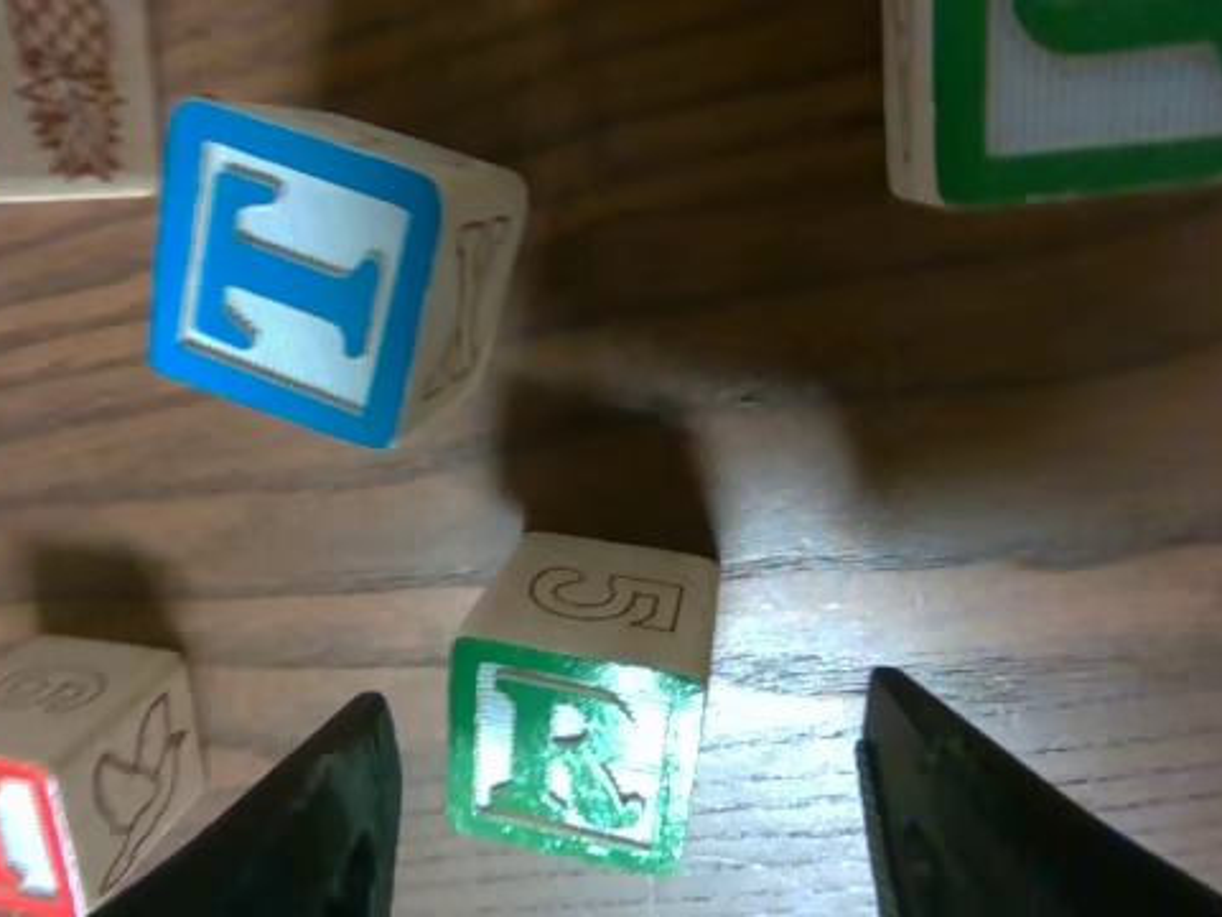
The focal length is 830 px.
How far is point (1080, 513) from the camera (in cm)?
10.8
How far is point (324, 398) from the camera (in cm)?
8.9
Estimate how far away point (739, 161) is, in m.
0.103
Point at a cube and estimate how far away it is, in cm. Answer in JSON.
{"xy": [44, 778], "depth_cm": 11.7}
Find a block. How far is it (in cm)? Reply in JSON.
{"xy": [339, 227], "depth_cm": 8.3}
